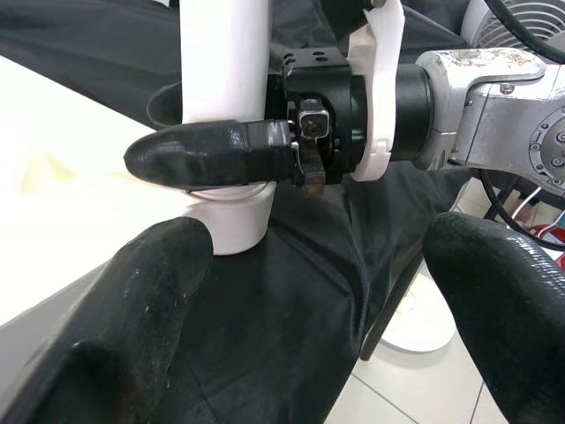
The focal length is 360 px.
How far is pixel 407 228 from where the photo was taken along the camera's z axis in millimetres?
229

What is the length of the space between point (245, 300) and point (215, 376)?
0.118ft

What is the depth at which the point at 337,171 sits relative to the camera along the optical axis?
159 millimetres

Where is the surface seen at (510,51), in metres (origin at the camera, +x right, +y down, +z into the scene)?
(0.102, -0.073, 0.160)

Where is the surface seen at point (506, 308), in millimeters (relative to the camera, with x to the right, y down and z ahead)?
(42, 18, 67)

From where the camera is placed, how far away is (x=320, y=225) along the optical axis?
20.3cm

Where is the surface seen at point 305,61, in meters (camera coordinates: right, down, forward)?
(0.008, -0.060, 0.142)

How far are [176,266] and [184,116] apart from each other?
0.09m

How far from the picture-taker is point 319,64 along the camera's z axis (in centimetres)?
13.9

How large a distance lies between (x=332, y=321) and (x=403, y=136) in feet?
0.30

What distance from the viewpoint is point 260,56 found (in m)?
0.14

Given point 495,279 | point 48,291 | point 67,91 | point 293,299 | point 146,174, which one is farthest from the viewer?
point 67,91

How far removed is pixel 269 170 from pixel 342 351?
0.09m

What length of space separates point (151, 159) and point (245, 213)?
5.3 centimetres

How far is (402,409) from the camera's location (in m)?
0.78

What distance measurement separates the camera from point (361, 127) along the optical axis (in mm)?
146

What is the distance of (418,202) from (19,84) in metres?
0.28

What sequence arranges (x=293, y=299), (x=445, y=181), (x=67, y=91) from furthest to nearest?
(x=445, y=181)
(x=67, y=91)
(x=293, y=299)

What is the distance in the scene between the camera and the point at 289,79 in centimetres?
13.8

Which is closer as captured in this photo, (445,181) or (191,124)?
(191,124)

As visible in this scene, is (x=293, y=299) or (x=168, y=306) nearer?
(x=168, y=306)

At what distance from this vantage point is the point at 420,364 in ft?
2.75
